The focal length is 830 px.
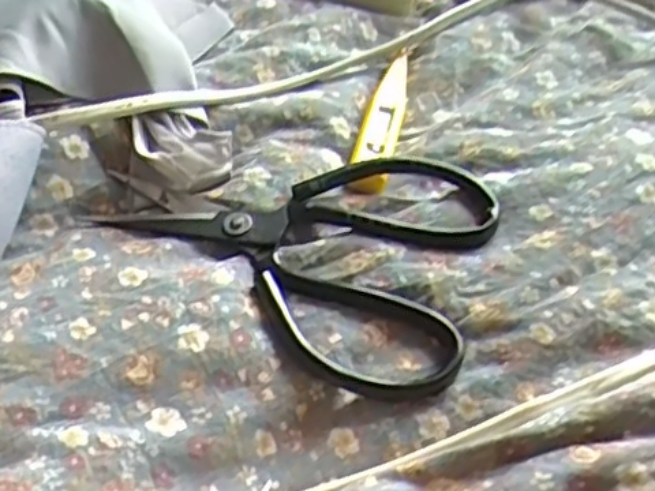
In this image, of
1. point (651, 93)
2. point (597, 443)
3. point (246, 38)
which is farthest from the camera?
point (246, 38)

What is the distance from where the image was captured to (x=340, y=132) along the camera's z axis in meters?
0.41

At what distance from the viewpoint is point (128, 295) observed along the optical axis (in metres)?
0.33

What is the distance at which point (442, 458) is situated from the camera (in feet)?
0.93

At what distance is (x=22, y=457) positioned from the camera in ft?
0.93

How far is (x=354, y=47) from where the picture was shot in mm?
468

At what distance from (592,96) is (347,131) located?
129 mm

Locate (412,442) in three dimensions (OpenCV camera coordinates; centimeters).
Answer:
(3.1, 7.2, 30.0)

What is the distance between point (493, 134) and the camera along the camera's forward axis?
40.2cm

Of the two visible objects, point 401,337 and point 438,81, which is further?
point 438,81

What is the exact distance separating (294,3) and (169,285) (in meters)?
0.23

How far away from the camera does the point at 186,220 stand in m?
0.36

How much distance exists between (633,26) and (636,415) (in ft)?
0.89

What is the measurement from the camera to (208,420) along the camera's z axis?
11.83 inches

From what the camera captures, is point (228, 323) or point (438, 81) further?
point (438, 81)

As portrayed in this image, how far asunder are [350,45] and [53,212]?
19.5 centimetres

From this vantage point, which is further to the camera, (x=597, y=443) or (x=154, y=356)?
(x=154, y=356)

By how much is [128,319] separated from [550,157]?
20.3 centimetres

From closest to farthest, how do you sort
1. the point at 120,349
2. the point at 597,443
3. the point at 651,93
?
the point at 597,443, the point at 120,349, the point at 651,93

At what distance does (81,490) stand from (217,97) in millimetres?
200

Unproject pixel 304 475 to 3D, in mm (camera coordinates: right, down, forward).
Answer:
(-8, 82, 296)

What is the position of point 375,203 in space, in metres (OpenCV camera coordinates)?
(0.022, -0.019, 0.378)

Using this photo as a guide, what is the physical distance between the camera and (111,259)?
1.117 feet
